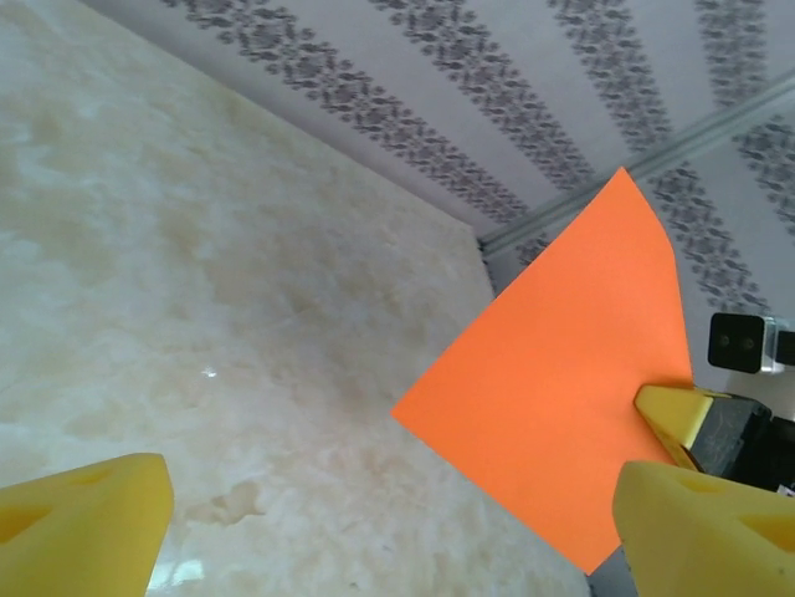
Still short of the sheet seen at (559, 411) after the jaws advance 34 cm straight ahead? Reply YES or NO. NO.
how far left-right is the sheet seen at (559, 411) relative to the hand Right: 3.7 in.
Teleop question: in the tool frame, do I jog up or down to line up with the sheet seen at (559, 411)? Down.
